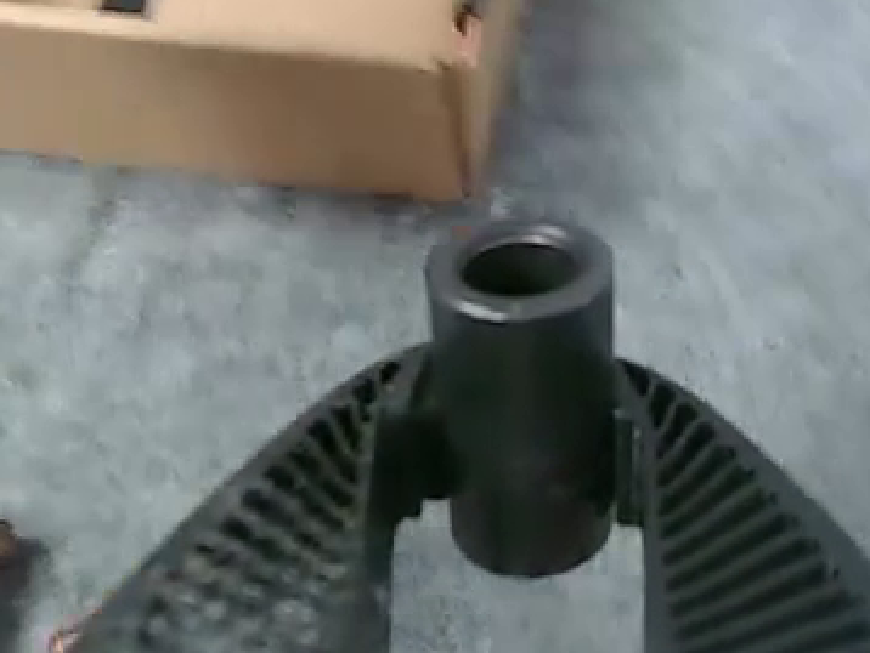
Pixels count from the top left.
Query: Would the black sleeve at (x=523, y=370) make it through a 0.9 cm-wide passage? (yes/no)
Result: no
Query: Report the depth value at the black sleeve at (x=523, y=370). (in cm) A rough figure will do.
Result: 11
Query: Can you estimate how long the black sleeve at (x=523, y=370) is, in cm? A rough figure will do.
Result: 4
